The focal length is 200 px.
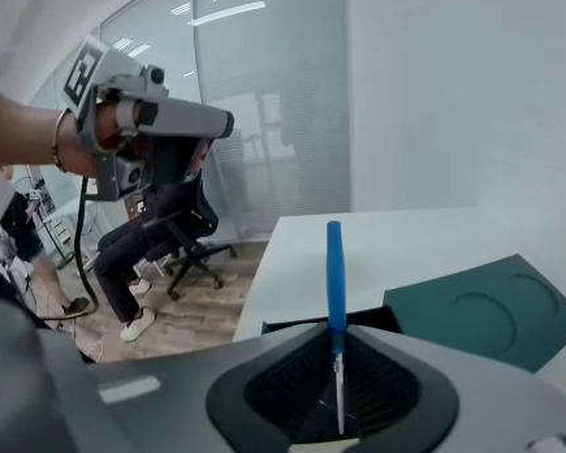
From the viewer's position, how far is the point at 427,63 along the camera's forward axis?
1.762 ft

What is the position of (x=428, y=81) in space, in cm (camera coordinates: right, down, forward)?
(56.7, -63.5, 56.5)

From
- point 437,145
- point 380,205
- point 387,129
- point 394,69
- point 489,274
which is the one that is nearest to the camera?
point 489,274

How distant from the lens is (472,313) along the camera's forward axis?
0.134 meters

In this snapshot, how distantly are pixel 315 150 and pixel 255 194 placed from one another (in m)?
0.608

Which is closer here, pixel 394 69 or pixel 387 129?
pixel 394 69

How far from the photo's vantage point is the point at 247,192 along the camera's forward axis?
165.9 centimetres

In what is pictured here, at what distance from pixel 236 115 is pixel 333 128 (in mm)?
713

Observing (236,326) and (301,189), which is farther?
(301,189)

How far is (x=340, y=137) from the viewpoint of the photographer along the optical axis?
1.271 metres

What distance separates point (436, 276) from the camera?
26.0cm

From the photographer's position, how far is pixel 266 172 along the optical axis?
1.542 m

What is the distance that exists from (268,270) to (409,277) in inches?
10.17

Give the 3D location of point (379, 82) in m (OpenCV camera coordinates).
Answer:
(0.560, -0.945, 0.997)

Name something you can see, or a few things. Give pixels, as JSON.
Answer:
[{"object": "box", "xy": [303, 322]}, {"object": "scissors", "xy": [333, 280]}]

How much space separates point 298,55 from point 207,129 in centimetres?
138.7

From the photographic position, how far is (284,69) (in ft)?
3.725

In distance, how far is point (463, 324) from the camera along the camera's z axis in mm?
130
